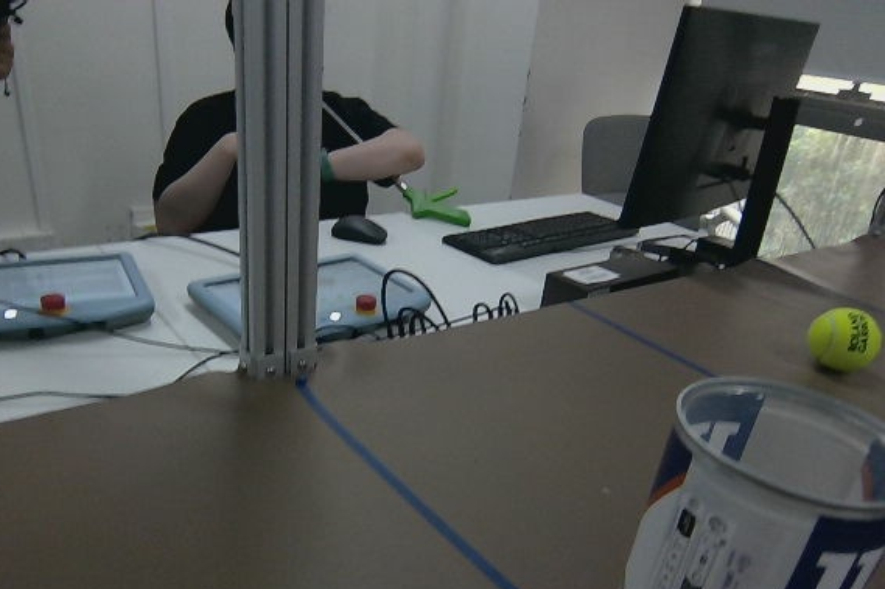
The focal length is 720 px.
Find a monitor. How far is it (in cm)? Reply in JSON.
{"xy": [734, 61], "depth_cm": 109.9}
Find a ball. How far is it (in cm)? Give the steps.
Pixel: (845, 334)
Edge pixels: (844, 308), (844, 370)
Apparent size = 370 − 308 = 62 px
Actual size ≈ 6.6 cm
Distance from the camera = focal length × actual size / apparent size = 720 × 6.6 / 62 = 76.6 cm
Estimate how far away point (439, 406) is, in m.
0.642
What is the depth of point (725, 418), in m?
0.272
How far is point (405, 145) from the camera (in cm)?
155.4
